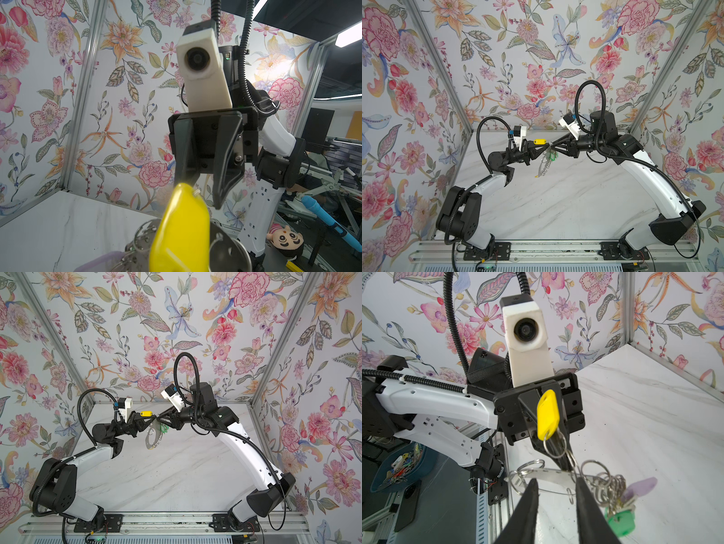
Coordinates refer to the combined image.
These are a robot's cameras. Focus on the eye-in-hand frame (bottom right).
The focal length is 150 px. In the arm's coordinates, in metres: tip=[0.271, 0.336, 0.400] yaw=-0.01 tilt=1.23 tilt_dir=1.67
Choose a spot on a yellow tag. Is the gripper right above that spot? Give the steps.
Yellow tag: at (548, 414)
Spot straight below the gripper: (603, 534)
Gap right in the image ≈ 0.001 m
Gap up in the image ≈ 0.042 m
Image right, in the arm's axes = (cos(yaw), sin(yaw)) = (cos(-0.01), sin(-0.01)) = (1.000, -0.010)
Image up, in the arm's axes = (-sin(yaw), cos(yaw)) = (0.010, 1.000)
Move = gap right × image right + gap up × image up = 0.001 × (1.000, -0.010) + 0.042 × (0.010, 1.000) = (0.001, 0.042) m
New position = tip + move = (0.271, 0.336) + (0.001, 0.042) = (0.272, 0.378) m
Length of the move = √(0.001² + 0.042²) = 0.042 m
Lined up (within 0.02 m)? 0.042 ≥ 0.02, so no
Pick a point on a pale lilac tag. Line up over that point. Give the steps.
Pale lilac tag: at (641, 486)
Spot straight below the gripper: (603, 534)
Gap right in the image ≈ 0.114 m
Gap up in the image ≈ 0.085 m
Image right, in the arm's axes = (cos(yaw), sin(yaw)) = (cos(-0.01), sin(-0.01)) = (1.000, -0.010)
Image up, in the arm's axes = (-sin(yaw), cos(yaw)) = (0.010, 1.000)
Move = gap right × image right + gap up × image up = 0.114 × (1.000, -0.010) + 0.085 × (0.010, 1.000) = (0.115, 0.084) m
New position = tip + move = (0.271, 0.336) + (0.115, 0.084) = (0.386, 0.420) m
Length of the move = √(0.115² + 0.084²) = 0.142 m
Lined up before moving (within 0.02 m)? 0.142 ≥ 0.02, so no
